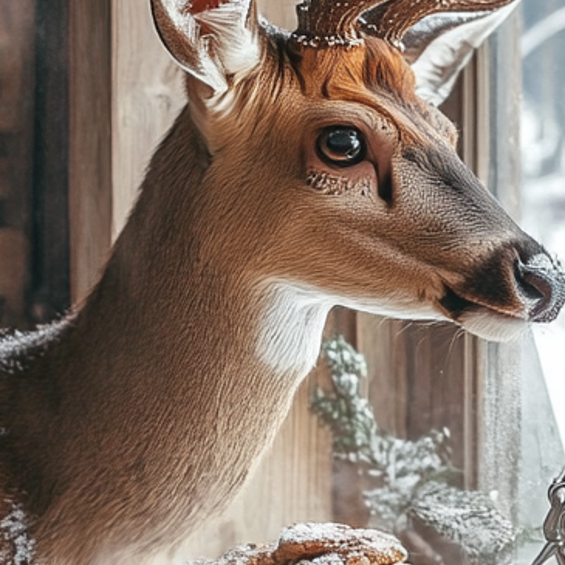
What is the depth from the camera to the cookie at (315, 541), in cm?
119.7
